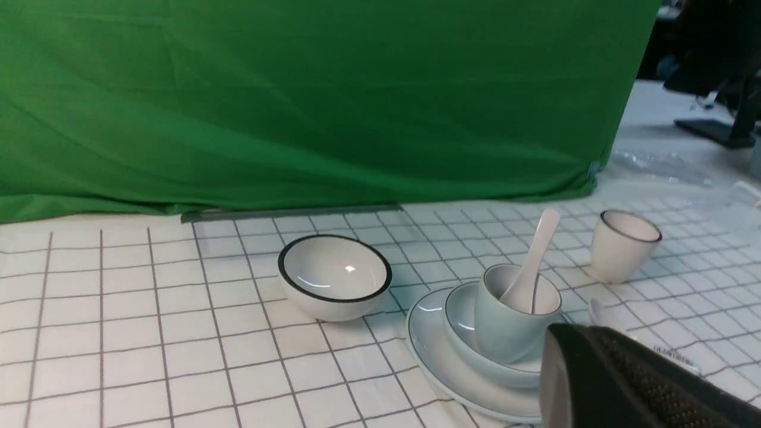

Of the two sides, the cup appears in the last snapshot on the right.
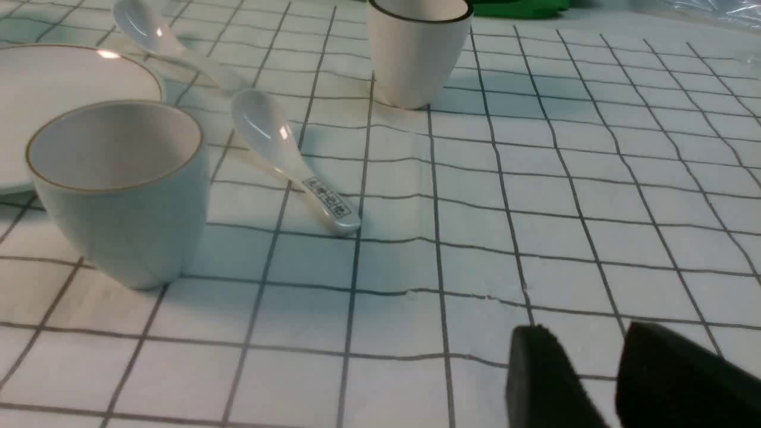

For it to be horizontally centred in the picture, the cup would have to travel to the right.
